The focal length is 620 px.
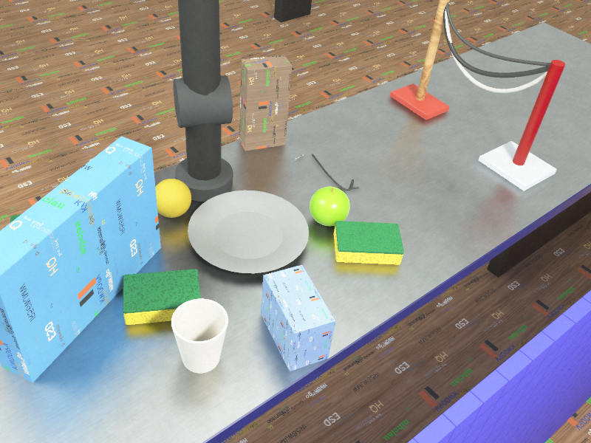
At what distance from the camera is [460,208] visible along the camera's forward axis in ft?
3.796

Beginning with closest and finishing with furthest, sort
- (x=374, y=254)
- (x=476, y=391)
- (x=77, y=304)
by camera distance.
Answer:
(x=476, y=391), (x=77, y=304), (x=374, y=254)

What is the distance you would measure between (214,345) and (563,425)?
1226 millimetres

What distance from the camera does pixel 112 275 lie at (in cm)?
90.8

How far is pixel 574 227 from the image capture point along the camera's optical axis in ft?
7.352

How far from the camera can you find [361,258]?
1.020m

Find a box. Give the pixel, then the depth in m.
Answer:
(296, 317), 0.824 m

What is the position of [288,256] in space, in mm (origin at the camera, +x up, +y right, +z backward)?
(-57, -11, -1009)

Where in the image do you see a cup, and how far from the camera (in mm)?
(199, 328), 867 mm

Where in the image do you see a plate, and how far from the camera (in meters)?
(248, 232), 1.058 meters

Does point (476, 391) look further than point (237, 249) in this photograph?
No

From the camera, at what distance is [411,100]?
140.3cm

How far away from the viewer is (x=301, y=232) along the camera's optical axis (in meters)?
1.053

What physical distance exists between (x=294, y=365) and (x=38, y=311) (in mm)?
342

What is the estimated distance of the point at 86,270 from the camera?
84.1 centimetres

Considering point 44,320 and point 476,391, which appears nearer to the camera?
point 476,391

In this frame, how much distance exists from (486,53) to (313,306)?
2.239ft

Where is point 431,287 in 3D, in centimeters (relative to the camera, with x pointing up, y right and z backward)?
(-10.7, 22.0, -100.3)

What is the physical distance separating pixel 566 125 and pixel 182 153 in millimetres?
1427

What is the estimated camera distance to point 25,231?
29.09 inches
